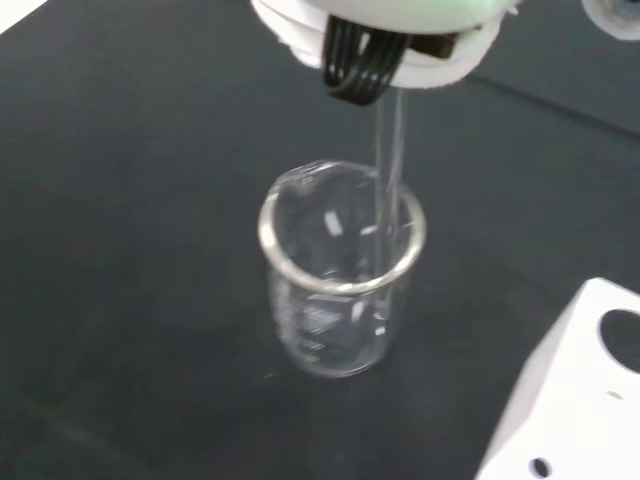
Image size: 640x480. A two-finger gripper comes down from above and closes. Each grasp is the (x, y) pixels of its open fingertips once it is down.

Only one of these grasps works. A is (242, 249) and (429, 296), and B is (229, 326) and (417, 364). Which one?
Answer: A

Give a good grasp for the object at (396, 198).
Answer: [[243, 249], [435, 269]]

